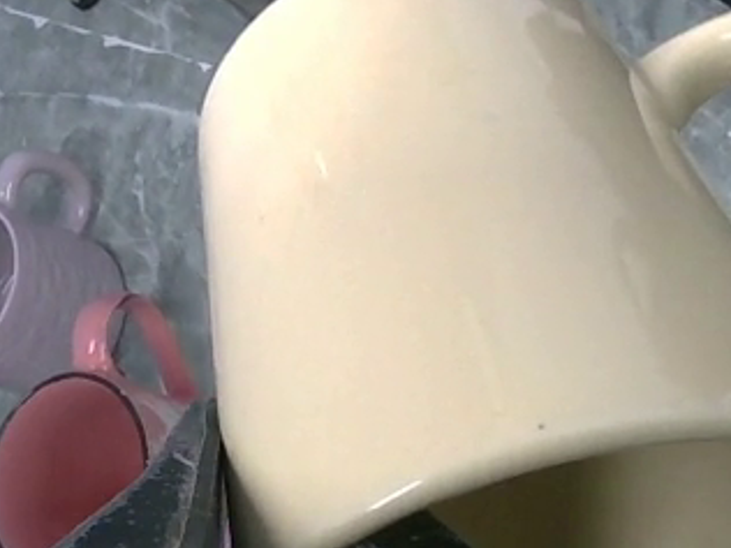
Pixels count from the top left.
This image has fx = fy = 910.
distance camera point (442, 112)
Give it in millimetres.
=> 119 millimetres.
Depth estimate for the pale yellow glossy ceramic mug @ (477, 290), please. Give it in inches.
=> I'd say 4.0 inches.
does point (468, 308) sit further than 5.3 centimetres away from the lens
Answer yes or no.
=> Yes.
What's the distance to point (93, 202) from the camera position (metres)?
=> About 0.553 metres.
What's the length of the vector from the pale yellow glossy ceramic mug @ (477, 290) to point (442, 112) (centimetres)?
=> Somewhere around 2.8 centimetres.
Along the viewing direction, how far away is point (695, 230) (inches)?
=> That's 4.4 inches.
